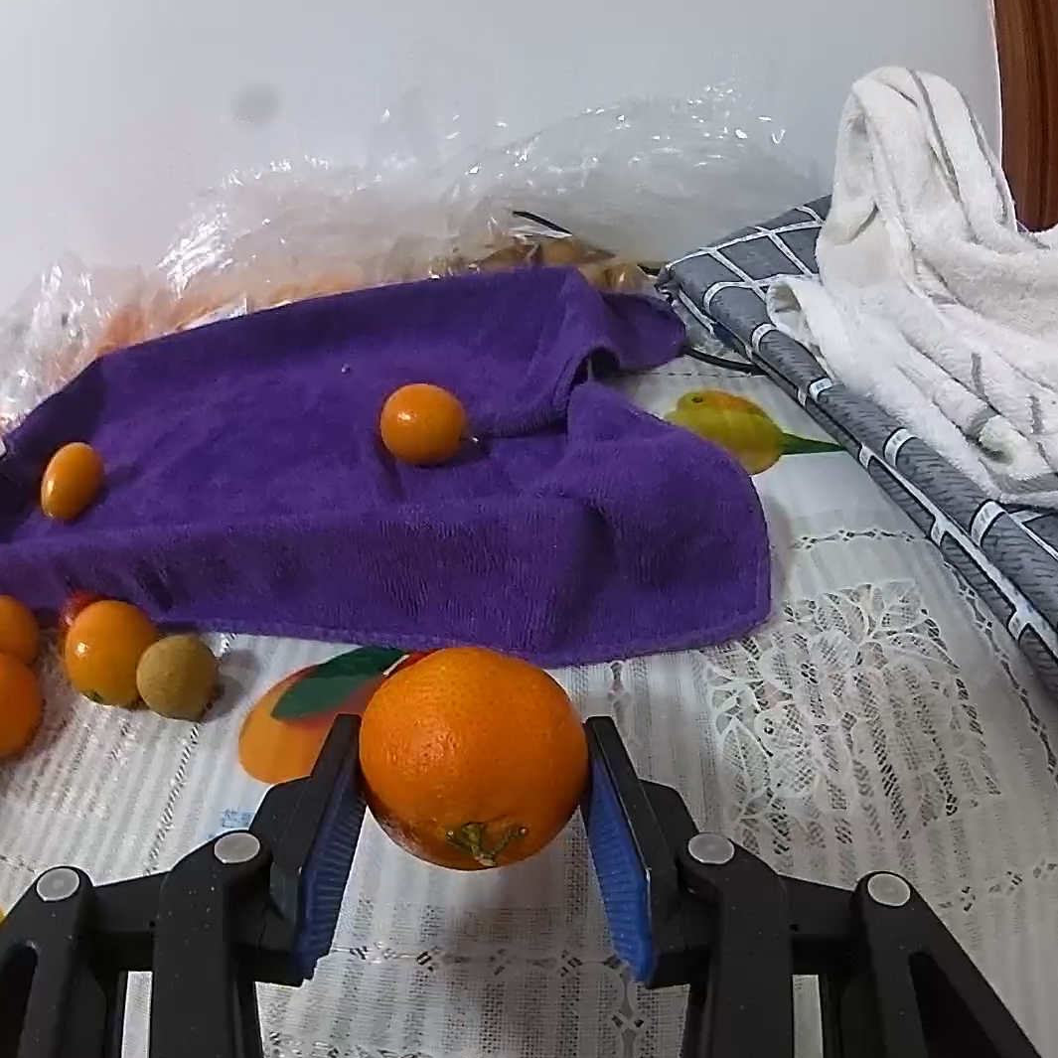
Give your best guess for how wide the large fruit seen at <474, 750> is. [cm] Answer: 3.9
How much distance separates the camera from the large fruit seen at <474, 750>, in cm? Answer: 9.4
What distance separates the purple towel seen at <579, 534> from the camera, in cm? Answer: 15.1
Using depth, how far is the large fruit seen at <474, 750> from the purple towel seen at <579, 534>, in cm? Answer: 7.3
